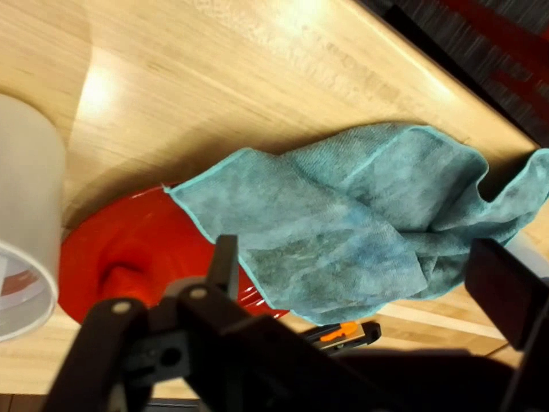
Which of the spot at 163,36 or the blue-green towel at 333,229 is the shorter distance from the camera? spot at 163,36
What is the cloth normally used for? Wiping and cleaning surfaces
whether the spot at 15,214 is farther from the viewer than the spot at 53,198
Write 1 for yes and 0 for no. 0
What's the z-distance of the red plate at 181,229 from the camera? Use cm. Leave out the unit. 37.0
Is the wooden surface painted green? No, it isn't.
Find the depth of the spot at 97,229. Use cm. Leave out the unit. 32.0
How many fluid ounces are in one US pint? There are 16 US fluid ounces in one US pint.
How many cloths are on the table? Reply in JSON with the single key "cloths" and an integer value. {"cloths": 1}
